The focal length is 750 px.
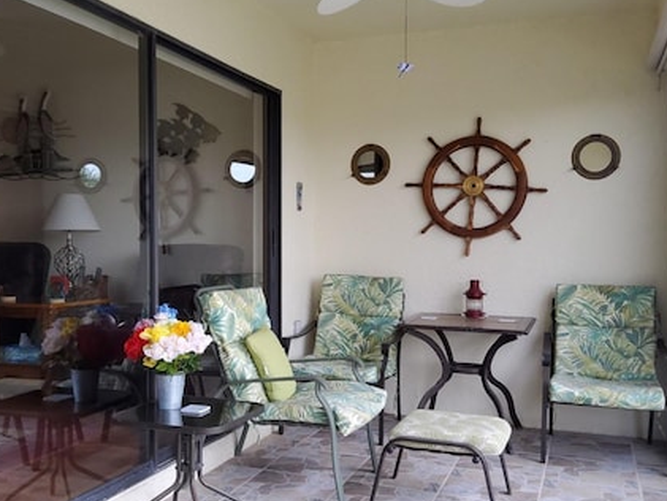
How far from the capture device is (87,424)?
10.3ft

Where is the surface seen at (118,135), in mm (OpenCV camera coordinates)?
(-951, -507, 3261)

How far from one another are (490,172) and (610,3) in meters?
1.20

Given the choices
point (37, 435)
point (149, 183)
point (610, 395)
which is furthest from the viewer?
point (610, 395)

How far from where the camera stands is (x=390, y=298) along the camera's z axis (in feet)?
16.1

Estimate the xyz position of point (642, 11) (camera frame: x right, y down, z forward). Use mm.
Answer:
(1856, -1437, 4683)

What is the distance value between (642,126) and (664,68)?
35 cm

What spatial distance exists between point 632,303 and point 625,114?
1.16 m

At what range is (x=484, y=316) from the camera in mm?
4839

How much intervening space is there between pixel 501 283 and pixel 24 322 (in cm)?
316

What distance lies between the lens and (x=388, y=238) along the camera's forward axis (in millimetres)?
5207

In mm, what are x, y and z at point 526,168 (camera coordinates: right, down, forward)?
(1232, -522, 4914)

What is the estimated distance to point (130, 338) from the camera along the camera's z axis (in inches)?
122

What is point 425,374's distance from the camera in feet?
16.8

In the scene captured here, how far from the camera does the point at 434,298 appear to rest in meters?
5.10

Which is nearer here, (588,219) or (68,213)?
(68,213)

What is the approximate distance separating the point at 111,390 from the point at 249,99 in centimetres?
207

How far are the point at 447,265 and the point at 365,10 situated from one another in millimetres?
1726

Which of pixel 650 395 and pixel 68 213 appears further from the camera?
pixel 650 395

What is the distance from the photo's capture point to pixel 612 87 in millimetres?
4775

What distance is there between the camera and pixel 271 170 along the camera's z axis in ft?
15.8

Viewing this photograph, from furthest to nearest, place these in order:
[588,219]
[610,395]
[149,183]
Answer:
1. [588,219]
2. [610,395]
3. [149,183]

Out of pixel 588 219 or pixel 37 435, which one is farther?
pixel 588 219
